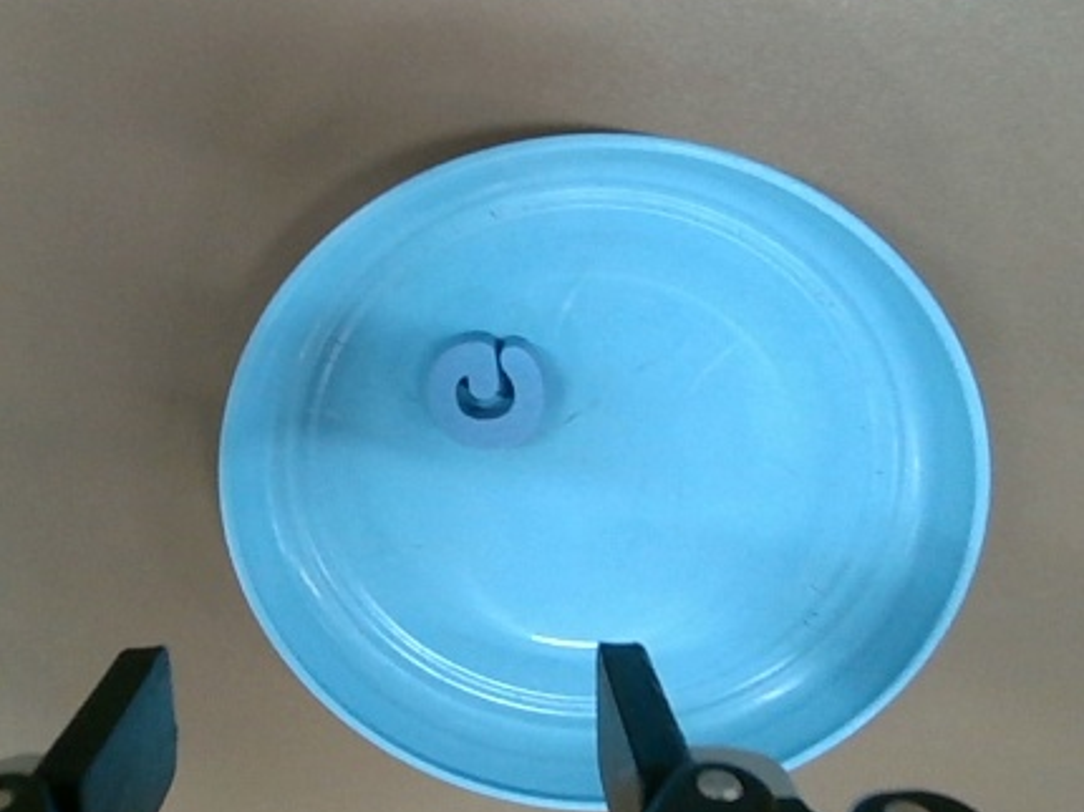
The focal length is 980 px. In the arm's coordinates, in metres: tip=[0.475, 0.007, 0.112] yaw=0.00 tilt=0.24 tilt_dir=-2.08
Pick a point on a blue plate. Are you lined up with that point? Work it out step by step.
Blue plate: pixel (588, 389)
Going straight down, the gripper lands at: (447, 430)
Gap right in the picture ≈ 0.037 m
Gap up in the picture ≈ 0.010 m
Picture right, in the arm's axes = (cos(yaw), sin(yaw)) = (cos(0.00), sin(0.00)) = (1.000, 0.000)
Picture up, in the arm's axes = (-sin(yaw), cos(yaw)) = (0.000, 1.000)
Move = gap right * picture right + gap up * picture up = 0.037 * (1.000, 0.000) + 0.010 * (0.000, 1.000) = (0.037, 0.010) m
New position = tip + move = (0.475, 0.007) + (0.037, 0.010) = (0.512, 0.017) m
Length of the move = sqrt(0.037^2 + 0.010^2) = 0.038 m
Lined up (within 0.02 m)? 0.038 >= 0.02, so no
